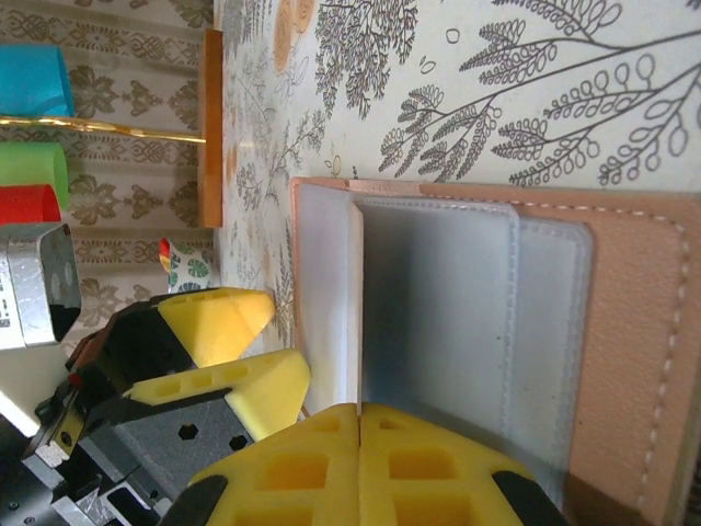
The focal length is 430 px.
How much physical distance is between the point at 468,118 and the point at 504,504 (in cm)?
7.2

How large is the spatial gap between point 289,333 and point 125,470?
10.0 centimetres

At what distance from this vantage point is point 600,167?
63 mm

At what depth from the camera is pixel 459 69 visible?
93 mm

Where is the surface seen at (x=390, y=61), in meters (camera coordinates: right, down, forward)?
(0.010, -0.057, 0.121)

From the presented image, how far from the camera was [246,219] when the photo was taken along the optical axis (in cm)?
33.5

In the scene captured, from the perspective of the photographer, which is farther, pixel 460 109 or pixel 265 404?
pixel 265 404

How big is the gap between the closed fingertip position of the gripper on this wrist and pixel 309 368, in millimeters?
88

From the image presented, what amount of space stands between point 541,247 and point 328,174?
11.2 centimetres

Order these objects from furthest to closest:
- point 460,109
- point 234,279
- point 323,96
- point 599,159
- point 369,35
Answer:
1. point 234,279
2. point 323,96
3. point 369,35
4. point 460,109
5. point 599,159

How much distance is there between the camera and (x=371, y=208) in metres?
0.12

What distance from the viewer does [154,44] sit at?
1.925 feet

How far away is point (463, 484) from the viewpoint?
6.1cm

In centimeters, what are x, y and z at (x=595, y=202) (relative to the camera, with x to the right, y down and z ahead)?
(3.5, -0.9, 6.2)

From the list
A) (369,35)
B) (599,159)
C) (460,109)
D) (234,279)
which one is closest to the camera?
(599,159)

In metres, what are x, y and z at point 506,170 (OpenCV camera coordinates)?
(0.029, -0.017, 0.080)

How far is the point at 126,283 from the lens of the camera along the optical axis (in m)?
0.60

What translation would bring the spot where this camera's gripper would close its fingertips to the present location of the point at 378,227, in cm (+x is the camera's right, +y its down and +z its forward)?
(0.6, -4.5, 2.5)

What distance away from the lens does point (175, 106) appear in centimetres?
60.6

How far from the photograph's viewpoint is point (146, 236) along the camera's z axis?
610mm

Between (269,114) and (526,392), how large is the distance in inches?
9.07

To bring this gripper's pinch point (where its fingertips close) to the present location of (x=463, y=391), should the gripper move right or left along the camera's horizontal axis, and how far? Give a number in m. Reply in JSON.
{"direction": "right", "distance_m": 0.022}

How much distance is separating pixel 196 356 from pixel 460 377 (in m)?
0.19

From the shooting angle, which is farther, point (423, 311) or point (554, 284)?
point (423, 311)

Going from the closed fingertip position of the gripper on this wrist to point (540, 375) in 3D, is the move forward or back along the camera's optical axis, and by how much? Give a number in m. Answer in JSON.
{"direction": "back", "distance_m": 0.023}

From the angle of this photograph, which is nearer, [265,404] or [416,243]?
[416,243]

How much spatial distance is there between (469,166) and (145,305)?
210 mm
